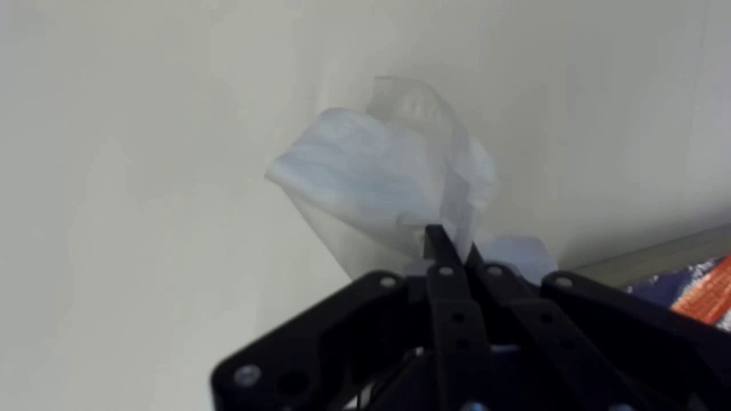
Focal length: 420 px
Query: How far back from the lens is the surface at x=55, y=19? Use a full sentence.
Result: The distance from the camera to the surface at x=55, y=19 comes out to 0.266 metres.
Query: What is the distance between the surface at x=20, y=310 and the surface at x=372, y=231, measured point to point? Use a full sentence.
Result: A straight line from the surface at x=20, y=310 to the surface at x=372, y=231 would be 0.251 metres long.
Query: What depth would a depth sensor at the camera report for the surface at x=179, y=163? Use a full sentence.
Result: The range from the camera to the surface at x=179, y=163 is 0.268 metres.
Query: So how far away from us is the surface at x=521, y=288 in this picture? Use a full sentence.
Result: The z-distance from the camera to the surface at x=521, y=288 is 0.118 metres.
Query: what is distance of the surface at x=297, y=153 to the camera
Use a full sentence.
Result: Looking through the camera, the surface at x=297, y=153 is about 0.174 metres away.
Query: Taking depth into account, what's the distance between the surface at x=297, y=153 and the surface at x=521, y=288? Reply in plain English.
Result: Straight-line distance, the surface at x=297, y=153 to the surface at x=521, y=288: 0.102 metres.
